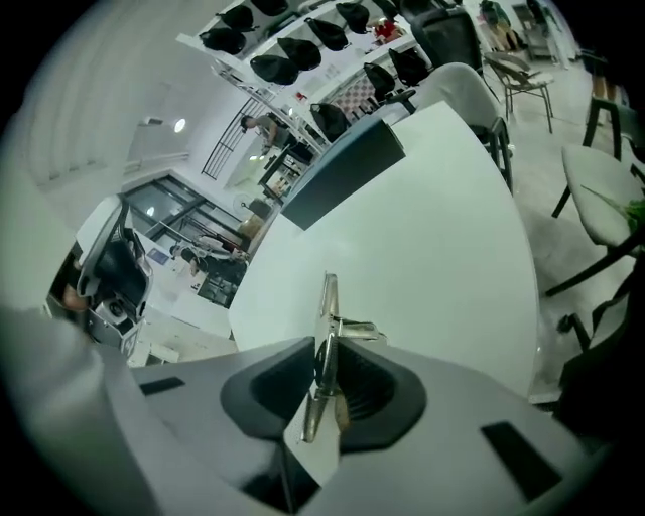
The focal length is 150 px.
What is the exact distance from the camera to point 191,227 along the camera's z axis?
3.884 metres

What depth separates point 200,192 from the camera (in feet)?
16.048

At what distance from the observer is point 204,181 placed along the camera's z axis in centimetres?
479.2

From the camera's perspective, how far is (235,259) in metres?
3.677

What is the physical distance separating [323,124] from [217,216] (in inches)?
239.34

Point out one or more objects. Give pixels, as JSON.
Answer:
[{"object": "bar", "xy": [328, 312]}]

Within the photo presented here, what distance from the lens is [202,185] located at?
4.813m

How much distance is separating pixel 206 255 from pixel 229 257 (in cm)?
59.8

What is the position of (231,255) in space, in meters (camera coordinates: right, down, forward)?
(-2.411, -0.128, 3.617)

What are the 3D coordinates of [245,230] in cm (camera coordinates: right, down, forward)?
(-303.3, -116.7, 546.0)

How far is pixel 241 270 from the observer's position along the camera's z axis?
12.089ft

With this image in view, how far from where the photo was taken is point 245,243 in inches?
212.26

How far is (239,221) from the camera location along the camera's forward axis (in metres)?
5.802
